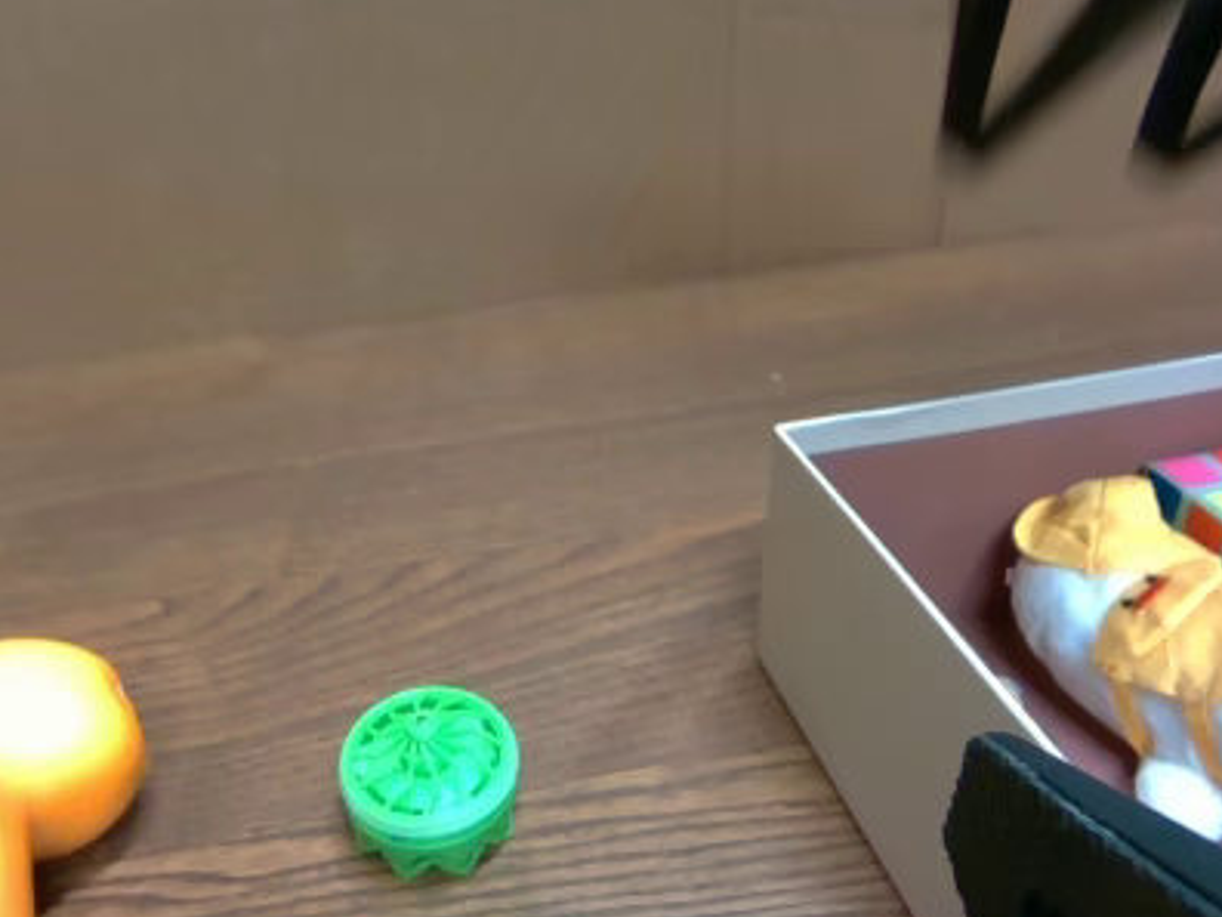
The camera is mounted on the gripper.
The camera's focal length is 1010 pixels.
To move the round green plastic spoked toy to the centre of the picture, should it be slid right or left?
right
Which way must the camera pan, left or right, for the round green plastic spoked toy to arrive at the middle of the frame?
left
